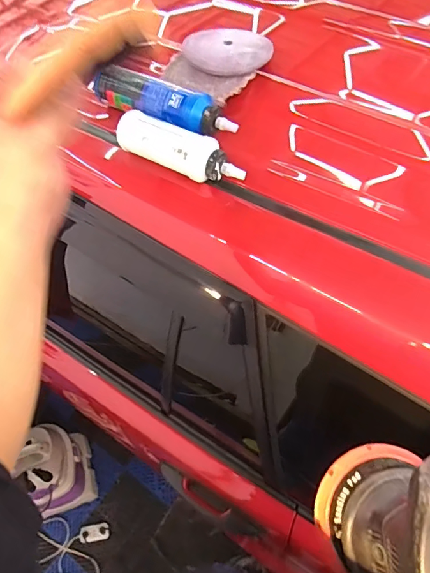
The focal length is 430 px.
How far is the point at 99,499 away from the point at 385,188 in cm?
216.9

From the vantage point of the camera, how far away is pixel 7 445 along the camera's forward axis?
385mm

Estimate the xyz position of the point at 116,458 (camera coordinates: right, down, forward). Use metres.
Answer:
(-0.481, 0.838, 2.110)

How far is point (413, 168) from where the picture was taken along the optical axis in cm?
232.4

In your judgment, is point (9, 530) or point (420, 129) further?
point (420, 129)

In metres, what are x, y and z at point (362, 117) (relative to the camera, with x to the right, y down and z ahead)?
(0.848, -0.973, 2.484)

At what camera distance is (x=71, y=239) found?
5.978ft

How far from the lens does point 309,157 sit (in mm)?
2378

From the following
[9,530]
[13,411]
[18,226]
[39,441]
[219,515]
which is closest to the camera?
[9,530]

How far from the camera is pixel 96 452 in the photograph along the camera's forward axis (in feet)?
6.99

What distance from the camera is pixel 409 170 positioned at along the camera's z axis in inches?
92.08

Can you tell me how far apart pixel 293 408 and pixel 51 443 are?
1203 mm

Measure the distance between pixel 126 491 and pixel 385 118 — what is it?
239.0 cm

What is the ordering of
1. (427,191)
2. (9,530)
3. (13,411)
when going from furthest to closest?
(427,191)
(13,411)
(9,530)

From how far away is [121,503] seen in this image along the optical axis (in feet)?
6.58

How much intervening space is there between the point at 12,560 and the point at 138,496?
1.88m

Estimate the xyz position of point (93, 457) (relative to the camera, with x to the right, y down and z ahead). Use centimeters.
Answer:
(-59.6, 83.7, 212.2)

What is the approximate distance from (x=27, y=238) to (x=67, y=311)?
68.31 inches

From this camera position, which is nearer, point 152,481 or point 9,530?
point 9,530

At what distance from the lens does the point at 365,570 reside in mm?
333

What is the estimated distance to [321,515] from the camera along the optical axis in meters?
0.37

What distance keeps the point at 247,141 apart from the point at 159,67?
5.991ft
